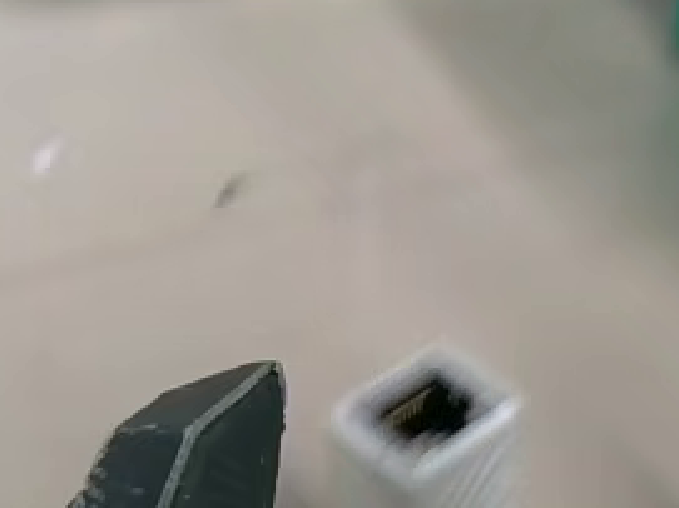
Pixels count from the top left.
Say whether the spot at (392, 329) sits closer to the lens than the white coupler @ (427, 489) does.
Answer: no
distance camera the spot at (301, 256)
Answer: about 20.5 cm
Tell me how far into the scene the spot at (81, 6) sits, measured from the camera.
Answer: about 30.3 cm
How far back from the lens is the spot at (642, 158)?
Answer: about 23.2 cm
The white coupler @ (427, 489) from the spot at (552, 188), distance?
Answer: about 12.7 cm
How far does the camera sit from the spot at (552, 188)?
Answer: about 22.3 cm
